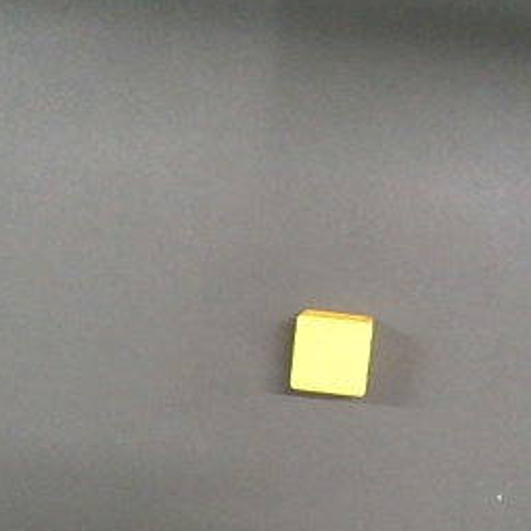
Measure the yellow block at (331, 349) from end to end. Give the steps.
Actual size ≈ 5.3 cm
Edge pixels: (327, 392), (335, 313)
Size in pixels = √((335 − 327)² + (392 − 313)²) = 79 px
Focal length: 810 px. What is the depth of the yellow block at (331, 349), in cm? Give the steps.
Depth = focal length × actual size / size in pixels = 810 × 5.3 / 79 = 54.3 cm
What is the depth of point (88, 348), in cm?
59.2
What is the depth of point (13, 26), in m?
0.564
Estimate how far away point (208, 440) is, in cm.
59.8
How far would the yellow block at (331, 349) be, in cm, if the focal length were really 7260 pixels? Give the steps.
Depth = focal length × actual size / size in pixels = 7260 × 5.3 / 79 = 487.1 cm
